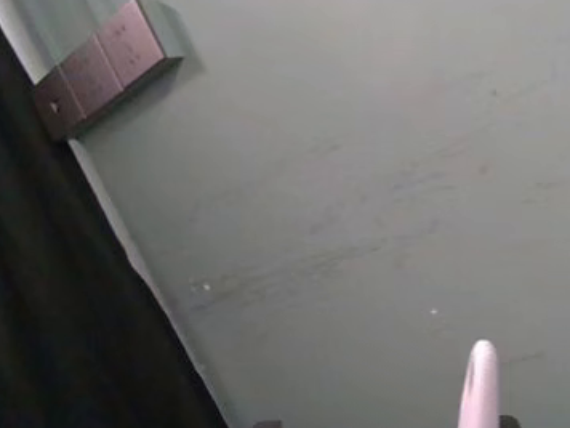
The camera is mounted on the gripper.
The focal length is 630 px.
Which is the more distant of point x=457, y=207 and point x=274, y=412? Answer: Point x=274, y=412
Given point x=546, y=353 and point x=221, y=406, return the one farther from the camera. Answer: Point x=221, y=406
How much distance separates the camera from point x=13, y=308? Answer: About 0.93m
Guess how far point x=538, y=173 is from the lens. Answer: About 0.67m
Tell me the distance from the viewpoint to point x=564, y=398. Answer: About 0.72m
Roughly how far is point x=546, y=353 from point x=538, y=173 in the actual scene? Answer: About 0.22m
